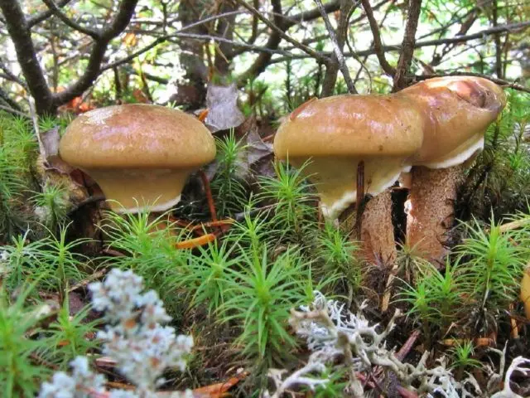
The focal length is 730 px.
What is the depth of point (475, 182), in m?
0.375
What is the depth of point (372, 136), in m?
0.304
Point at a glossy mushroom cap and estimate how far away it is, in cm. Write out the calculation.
Pixel: (138, 152)
Endpoints: (60, 146), (213, 157)
Span in pixels = sqrt((213 - 60)^2 + (157 - 146)^2) = 153 px
True span: about 7.0 cm
Distance from the camera = focal length * true span / span in pixels = 730 * 7.0 / 153 = 33.4 cm
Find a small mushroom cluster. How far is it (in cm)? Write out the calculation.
Pixel: (393, 148)
Endpoints: (279, 157), (483, 136)
Span in pixels = sqrt((483 - 279)^2 + (157 - 136)^2) = 205 px
True span: about 9.2 cm
Distance from the camera = focal length * true span / span in pixels = 730 * 9.2 / 205 = 32.8 cm
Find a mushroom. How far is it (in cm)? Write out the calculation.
Pixel: (445, 152)
Endpoints: (421, 252), (464, 76)
Span in pixels = sqrt((464 - 421)^2 + (252 - 76)^2) = 181 px
True span: about 8.3 cm
Distance from the camera = focal length * true span / span in pixels = 730 * 8.3 / 181 = 33.5 cm
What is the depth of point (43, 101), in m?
0.453
